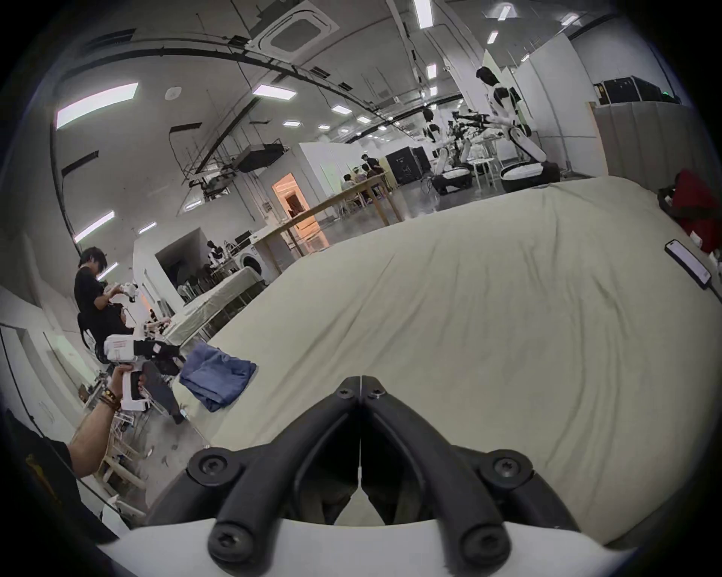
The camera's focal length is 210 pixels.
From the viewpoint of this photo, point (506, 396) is 0.19 meters away.
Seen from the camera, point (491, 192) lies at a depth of 2.43 meters.
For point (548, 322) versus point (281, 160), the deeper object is point (281, 160).
